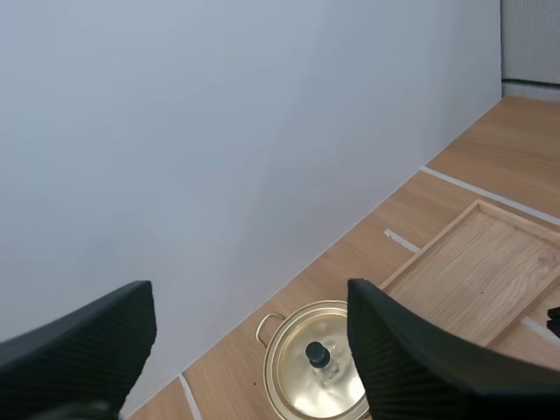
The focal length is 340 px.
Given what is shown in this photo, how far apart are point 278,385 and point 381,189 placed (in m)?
0.403

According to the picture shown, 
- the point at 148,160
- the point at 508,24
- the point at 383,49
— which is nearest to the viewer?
the point at 148,160

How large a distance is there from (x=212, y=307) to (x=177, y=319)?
6.0 cm

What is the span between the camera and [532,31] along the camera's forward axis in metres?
0.627

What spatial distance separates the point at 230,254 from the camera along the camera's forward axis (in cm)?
55.3

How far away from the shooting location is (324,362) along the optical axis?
0.431 m

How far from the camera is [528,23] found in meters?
0.621

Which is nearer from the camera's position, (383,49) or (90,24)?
(90,24)

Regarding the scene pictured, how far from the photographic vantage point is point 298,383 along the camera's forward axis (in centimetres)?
43.6

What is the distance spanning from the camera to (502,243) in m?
0.516

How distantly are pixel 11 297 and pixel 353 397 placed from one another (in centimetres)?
42.6

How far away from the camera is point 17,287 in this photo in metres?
0.407

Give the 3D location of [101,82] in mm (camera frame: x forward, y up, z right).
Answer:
(363, 131, -195)

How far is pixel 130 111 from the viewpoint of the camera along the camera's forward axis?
0.389m

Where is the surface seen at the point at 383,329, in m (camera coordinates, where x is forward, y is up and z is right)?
(0.080, -0.029, 0.023)

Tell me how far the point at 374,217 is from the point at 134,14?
0.513m

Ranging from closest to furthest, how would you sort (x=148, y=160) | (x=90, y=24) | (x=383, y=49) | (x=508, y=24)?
(x=90, y=24) → (x=148, y=160) → (x=383, y=49) → (x=508, y=24)

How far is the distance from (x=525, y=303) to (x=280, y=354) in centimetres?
33.0

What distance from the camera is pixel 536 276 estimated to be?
1.524 feet

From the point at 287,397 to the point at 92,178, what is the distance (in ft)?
1.187

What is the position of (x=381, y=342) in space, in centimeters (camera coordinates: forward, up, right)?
(8.2, -3.3, 2.4)

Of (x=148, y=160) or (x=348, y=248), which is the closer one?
(x=148, y=160)

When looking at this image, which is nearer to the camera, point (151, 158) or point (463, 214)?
point (151, 158)
